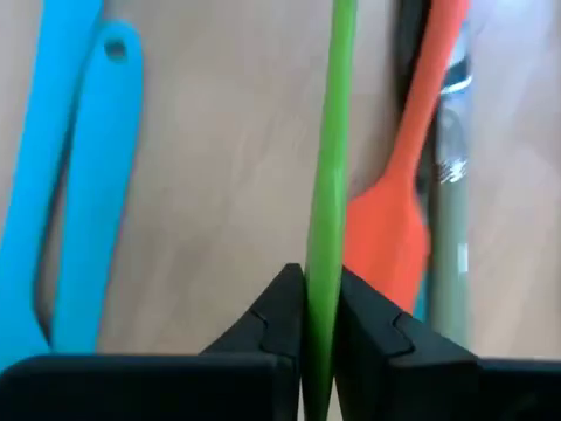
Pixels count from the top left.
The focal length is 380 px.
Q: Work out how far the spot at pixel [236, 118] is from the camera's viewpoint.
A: 13.1 centimetres.
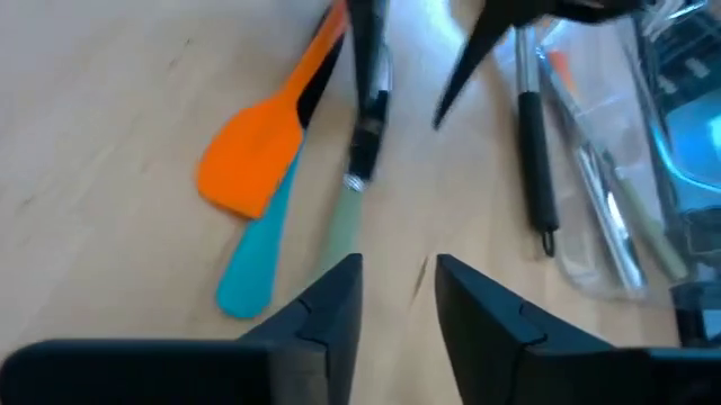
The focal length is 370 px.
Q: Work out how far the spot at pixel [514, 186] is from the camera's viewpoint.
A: 26.0 centimetres.
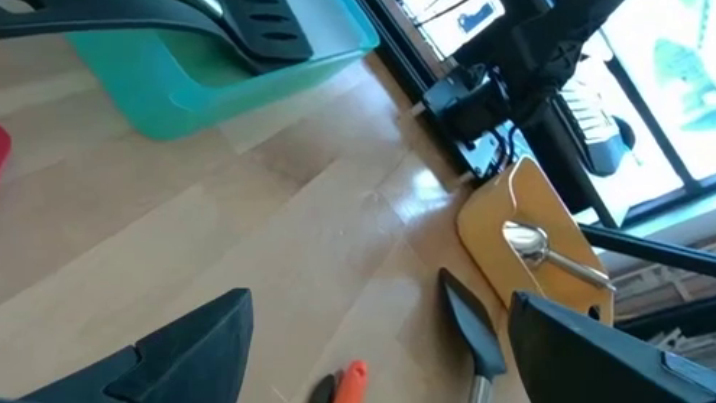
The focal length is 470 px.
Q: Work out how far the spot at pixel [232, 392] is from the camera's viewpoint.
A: 9.0 centimetres.
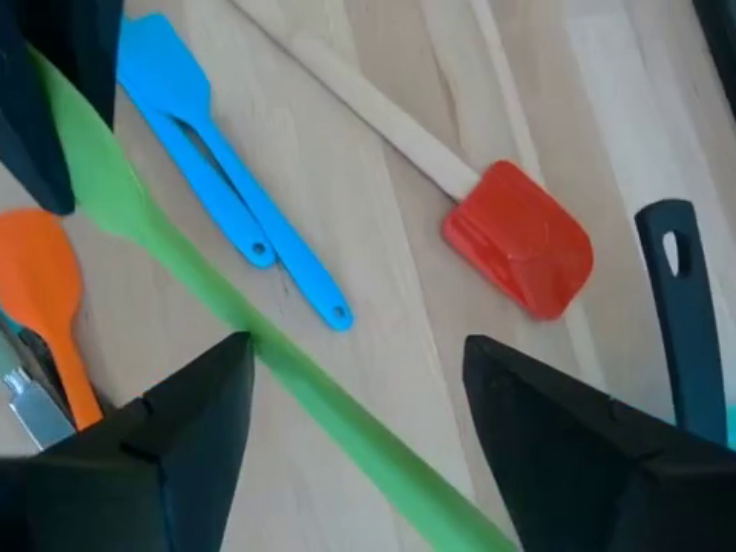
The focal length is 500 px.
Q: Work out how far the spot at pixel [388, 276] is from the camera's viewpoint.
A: 29.4 centimetres.
